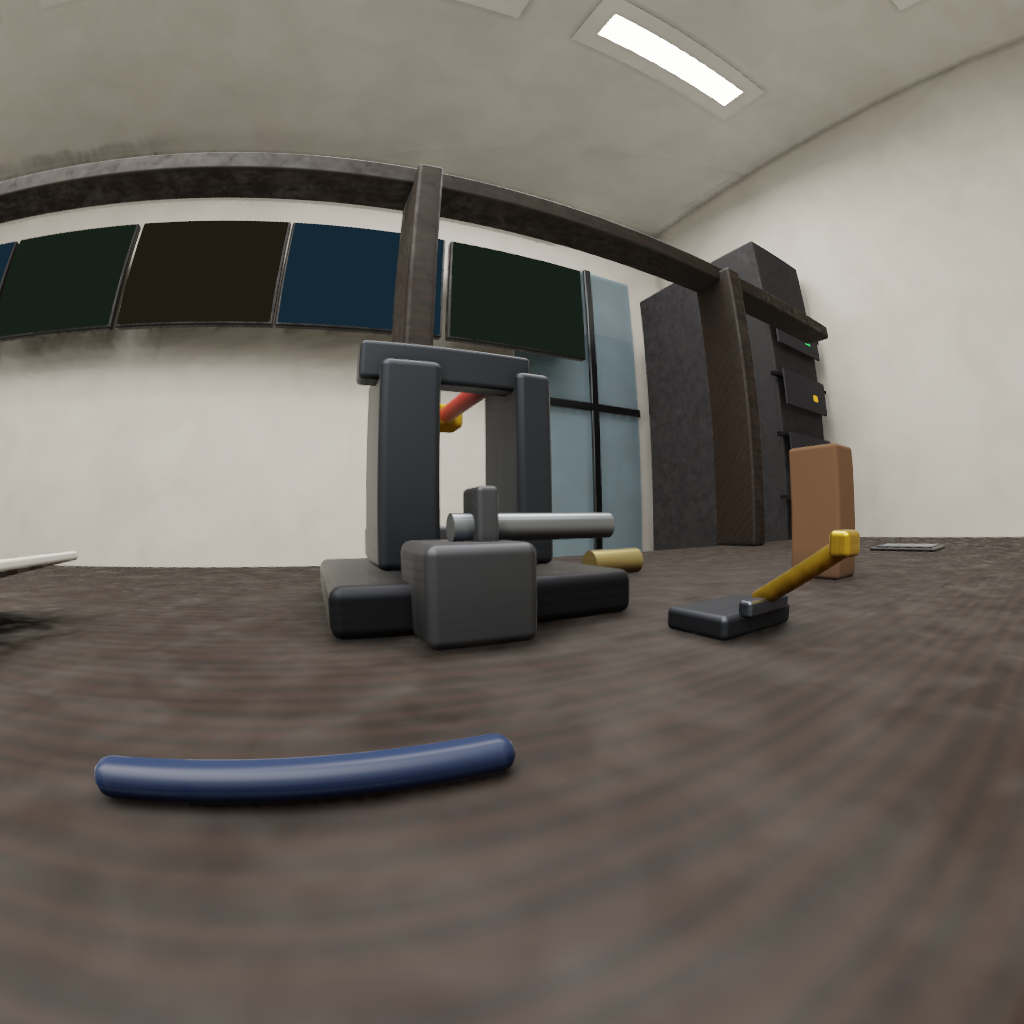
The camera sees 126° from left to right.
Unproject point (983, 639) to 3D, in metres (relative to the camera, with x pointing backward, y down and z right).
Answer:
(-0.184, 0.084, 0.310)

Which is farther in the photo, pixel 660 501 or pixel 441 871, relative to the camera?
pixel 660 501

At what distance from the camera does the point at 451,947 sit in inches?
2.45

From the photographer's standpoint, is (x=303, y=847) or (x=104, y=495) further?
(x=104, y=495)

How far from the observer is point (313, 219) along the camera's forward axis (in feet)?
7.518

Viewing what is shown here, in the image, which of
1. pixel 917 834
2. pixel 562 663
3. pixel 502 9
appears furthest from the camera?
pixel 502 9

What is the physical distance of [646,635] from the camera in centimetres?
32.0

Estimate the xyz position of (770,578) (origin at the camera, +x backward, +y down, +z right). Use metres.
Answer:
(-0.570, 0.092, 0.357)

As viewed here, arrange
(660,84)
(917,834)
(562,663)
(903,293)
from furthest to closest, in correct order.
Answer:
(660,84), (903,293), (562,663), (917,834)

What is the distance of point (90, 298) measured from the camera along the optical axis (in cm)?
151.8

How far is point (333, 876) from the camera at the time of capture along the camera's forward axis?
0.080 m

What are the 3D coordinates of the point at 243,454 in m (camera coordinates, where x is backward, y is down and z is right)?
(-2.161, -0.303, -1.414)

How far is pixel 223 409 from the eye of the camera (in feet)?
6.927

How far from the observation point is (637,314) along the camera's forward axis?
3.292 m

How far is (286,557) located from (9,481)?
6.051ft

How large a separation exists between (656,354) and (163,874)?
10.080 feet

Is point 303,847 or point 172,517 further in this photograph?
point 172,517

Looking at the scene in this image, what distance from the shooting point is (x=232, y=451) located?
7.004 ft

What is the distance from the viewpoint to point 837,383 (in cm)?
210.2

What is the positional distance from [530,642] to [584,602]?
0.284 feet

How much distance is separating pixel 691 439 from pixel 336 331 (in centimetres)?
211.9

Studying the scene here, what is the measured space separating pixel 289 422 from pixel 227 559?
2.625 feet

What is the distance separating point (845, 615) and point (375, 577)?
39.5cm
